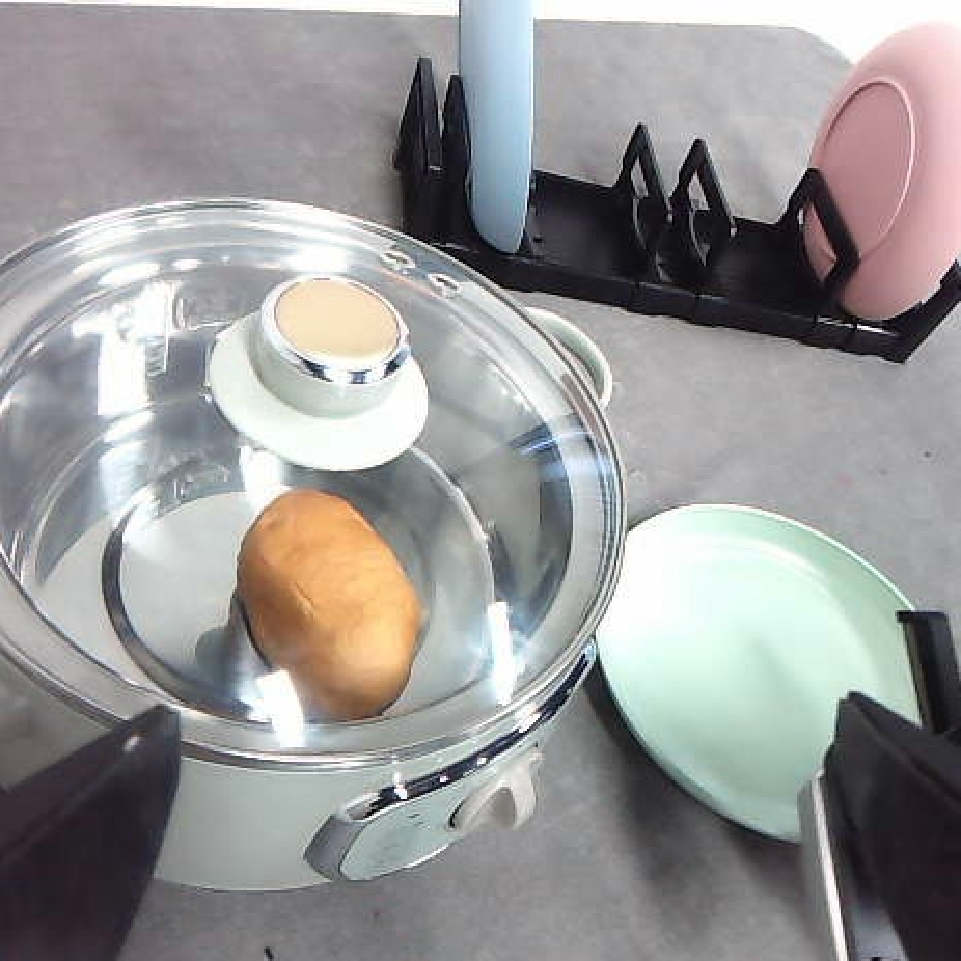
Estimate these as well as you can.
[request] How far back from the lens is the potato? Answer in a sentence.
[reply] From the look of it, the potato is 33.9 centimetres from the camera.
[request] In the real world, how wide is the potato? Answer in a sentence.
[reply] The width across the potato works out to 8.3 centimetres.
